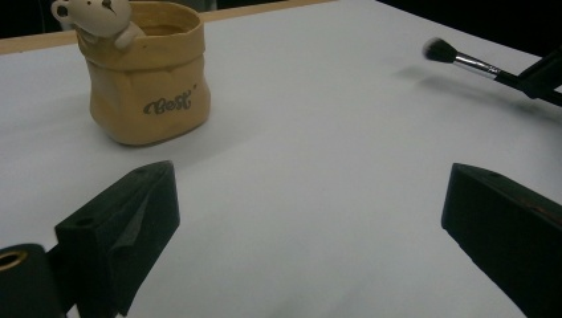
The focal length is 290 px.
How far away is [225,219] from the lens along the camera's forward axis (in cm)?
17.2

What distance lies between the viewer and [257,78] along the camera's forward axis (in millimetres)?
300

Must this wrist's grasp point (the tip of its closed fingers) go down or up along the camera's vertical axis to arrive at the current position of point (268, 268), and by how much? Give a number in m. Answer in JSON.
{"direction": "down", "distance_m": 0.051}

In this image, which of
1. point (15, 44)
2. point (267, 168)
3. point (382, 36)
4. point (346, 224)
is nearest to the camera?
point (346, 224)

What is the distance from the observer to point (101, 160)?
0.637 ft

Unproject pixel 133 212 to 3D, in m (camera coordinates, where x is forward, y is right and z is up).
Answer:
(0.066, -0.034, -0.012)

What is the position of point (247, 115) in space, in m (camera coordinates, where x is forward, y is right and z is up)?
(0.251, -0.030, 0.038)

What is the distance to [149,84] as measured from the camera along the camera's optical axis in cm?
17.9

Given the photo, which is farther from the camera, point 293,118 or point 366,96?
point 366,96

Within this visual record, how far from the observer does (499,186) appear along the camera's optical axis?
0.076 m

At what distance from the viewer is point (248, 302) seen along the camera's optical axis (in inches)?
5.48

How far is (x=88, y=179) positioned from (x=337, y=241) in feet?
0.525

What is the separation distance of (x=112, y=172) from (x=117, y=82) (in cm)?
5.8

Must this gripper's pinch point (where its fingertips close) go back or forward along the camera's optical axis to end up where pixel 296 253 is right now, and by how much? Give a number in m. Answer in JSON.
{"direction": "forward", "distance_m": 0.048}

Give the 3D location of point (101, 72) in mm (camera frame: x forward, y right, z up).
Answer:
(171, -108, 52)

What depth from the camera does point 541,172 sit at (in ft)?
0.791

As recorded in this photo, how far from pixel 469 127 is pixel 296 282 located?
24.0 cm

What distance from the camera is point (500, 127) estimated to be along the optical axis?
287mm

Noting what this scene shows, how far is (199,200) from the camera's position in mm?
180

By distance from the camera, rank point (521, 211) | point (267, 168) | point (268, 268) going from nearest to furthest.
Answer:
point (521, 211) → point (268, 268) → point (267, 168)

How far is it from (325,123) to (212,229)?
14.0 cm

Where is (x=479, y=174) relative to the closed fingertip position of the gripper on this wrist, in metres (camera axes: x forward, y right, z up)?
(-0.031, 0.047, 0.003)

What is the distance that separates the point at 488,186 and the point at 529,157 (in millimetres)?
246

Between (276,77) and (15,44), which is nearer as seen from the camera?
(276,77)

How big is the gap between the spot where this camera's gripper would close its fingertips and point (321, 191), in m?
0.087

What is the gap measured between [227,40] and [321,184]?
0.832ft

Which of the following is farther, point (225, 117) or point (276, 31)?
point (276, 31)
